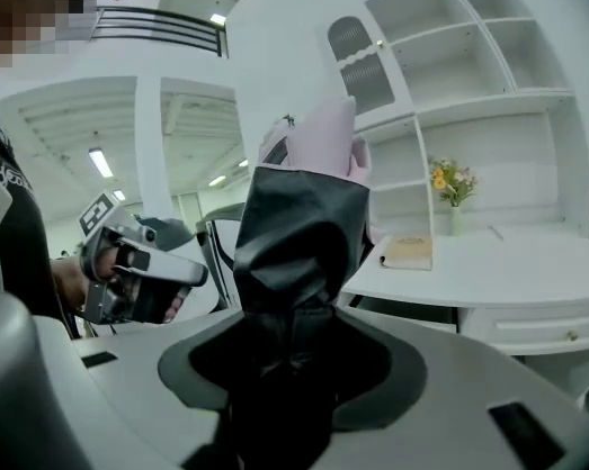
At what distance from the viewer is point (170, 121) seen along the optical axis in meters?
1.85

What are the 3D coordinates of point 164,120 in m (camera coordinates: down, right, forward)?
(-1.624, -1.874, 1.767)

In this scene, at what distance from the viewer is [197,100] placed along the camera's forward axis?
5.401ft

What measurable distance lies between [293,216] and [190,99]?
2629 mm

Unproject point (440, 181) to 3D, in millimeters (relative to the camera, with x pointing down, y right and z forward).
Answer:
(-204, 589, 541)

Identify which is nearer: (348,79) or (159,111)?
(348,79)

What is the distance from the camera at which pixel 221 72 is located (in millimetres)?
1336

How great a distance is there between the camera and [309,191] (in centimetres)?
8.0

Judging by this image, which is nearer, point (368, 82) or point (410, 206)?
point (368, 82)

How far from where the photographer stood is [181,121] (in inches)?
77.02

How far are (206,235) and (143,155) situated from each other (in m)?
0.88

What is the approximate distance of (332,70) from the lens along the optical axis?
1.961 feet

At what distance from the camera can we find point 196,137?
2.57 meters

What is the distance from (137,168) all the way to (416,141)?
185.6 cm

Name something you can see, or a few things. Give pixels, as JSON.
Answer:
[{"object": "umbrella", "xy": [305, 219]}]

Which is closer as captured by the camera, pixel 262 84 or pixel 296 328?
pixel 296 328

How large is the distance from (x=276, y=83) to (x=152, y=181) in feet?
4.23

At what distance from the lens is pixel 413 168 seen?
74.5 centimetres
